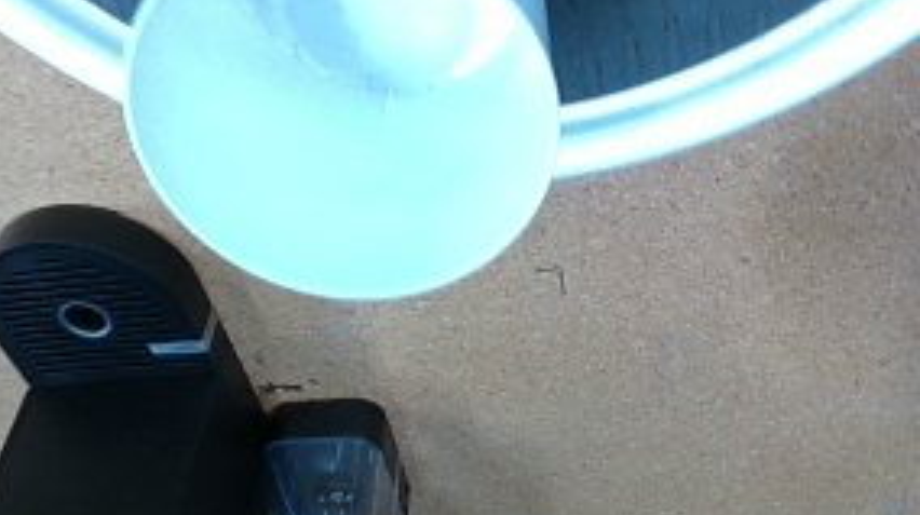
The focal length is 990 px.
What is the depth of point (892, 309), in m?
0.539
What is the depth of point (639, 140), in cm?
24.4
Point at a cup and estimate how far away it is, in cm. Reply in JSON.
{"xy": [341, 102], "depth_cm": 22.8}
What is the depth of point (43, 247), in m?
0.511
